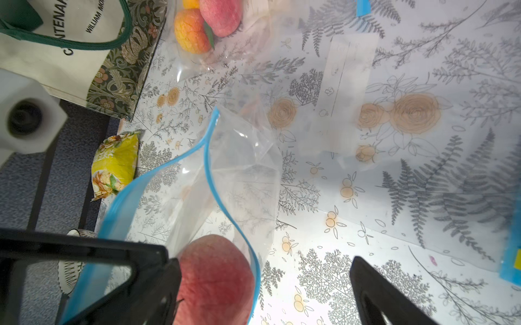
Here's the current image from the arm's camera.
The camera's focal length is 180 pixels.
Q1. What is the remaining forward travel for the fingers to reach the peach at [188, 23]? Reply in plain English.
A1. Something like 30.0 centimeters.

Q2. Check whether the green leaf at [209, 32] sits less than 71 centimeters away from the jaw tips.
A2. yep

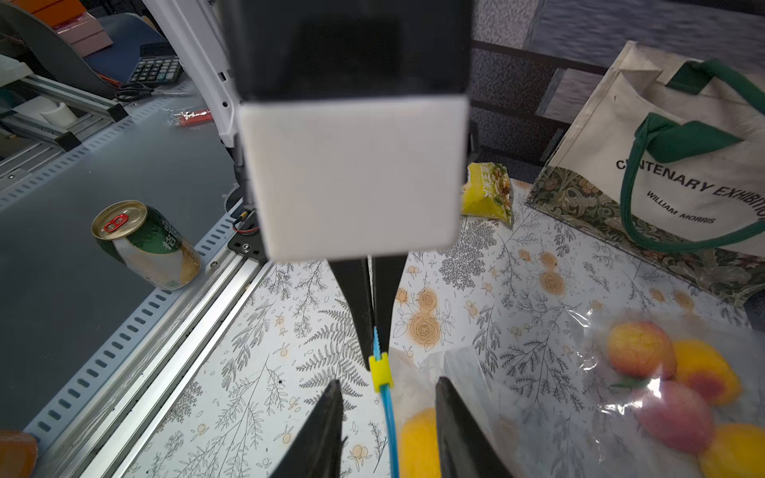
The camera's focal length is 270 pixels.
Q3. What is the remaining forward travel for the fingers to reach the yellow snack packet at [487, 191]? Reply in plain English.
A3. Something like 38.9 centimeters.

